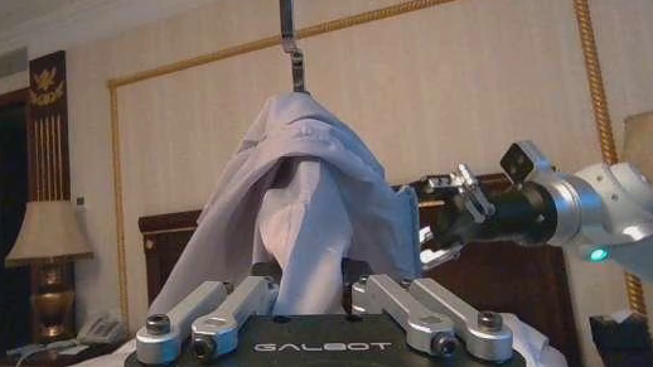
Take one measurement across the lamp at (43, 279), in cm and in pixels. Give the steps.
Physical size ≈ 67.9 cm
Opposite edges: (32, 325), (62, 201)
Size in pixels = √((62 - 32)² + (325 - 201)²) = 128 px
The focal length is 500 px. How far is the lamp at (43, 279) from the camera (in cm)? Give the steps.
Distance = focal length × physical size / size in pixels = 500 × 67.9 / 128 = 265.2 cm
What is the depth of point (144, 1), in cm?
282.2
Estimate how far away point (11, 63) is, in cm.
326.9
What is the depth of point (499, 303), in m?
1.883
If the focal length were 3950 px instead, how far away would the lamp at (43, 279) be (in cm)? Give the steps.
Distance = focal length × physical size / size in pixels = 3950 × 67.9 / 128 = 2095.4 cm
